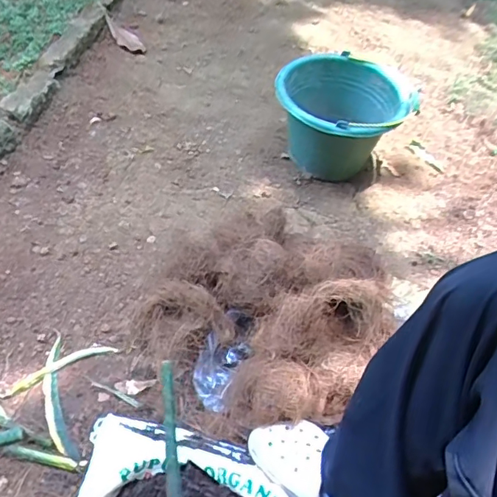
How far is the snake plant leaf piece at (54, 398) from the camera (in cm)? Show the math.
Edge pixels: (57, 333), (78, 462)
Real span ≈ 20.5 cm
Apparent span = √((78 − 57)² + (462 − 333)²) = 131 px
Focal length ≈ 480 px
Depth = focal length × real span ÷ apparent span = 480 × 20.5 ÷ 131 = 75.1 cm
